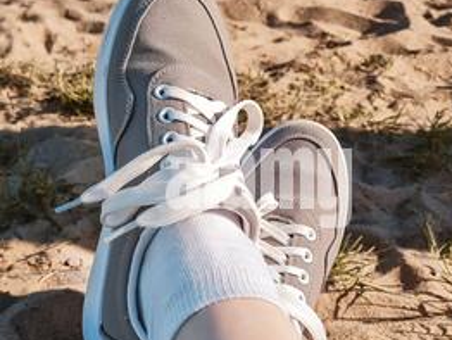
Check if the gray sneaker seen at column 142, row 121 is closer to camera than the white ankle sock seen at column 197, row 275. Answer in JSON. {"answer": false}
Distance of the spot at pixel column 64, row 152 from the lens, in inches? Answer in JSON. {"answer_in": 39.6}
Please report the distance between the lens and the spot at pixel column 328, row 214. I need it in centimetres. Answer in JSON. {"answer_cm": 89.2}
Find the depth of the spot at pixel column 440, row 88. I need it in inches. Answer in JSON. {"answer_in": 46.4}
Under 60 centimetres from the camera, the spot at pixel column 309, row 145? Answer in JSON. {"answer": false}
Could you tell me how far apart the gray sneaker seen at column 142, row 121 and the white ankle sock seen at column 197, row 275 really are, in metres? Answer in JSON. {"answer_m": 0.236}
